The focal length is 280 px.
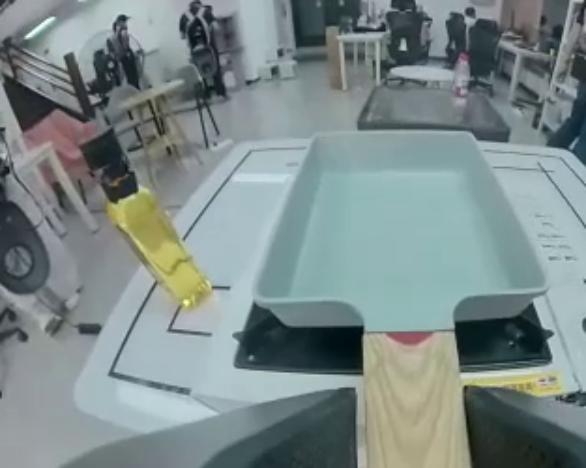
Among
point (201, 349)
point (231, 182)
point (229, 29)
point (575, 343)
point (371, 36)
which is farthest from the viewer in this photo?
point (229, 29)

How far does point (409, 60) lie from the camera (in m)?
3.38

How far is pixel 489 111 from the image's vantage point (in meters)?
1.04

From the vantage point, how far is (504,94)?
321.9cm

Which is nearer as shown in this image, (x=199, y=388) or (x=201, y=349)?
(x=199, y=388)

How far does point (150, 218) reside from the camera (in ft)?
0.94

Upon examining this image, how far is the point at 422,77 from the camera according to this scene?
158.5 cm

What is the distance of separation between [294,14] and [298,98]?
3.55 metres

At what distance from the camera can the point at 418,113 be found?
1.07 meters

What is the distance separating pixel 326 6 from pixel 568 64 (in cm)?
534.2

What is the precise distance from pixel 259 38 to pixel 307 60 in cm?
147.6

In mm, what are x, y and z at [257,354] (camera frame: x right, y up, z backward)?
(-28, -82, -196)

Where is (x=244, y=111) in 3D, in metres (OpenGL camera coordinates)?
(-0.688, 1.571, -3.756)

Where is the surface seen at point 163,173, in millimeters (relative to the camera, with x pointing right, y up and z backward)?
(-1240, 569, -2808)

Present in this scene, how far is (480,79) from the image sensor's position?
3350mm

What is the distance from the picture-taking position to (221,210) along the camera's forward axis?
1.656 ft

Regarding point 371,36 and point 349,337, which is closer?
point 349,337

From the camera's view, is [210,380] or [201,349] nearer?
[210,380]

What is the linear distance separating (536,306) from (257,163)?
1.828ft

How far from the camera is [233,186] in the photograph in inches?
22.03

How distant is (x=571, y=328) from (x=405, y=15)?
420.7 cm

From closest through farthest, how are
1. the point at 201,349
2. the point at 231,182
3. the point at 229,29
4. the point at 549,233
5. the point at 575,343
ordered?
the point at 575,343 → the point at 549,233 → the point at 201,349 → the point at 231,182 → the point at 229,29

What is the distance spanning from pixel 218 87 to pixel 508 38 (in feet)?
15.07
